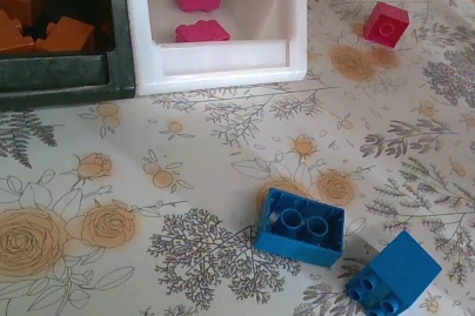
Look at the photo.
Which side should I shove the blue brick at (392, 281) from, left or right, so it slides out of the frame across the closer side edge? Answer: left
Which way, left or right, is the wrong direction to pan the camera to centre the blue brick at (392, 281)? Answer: left
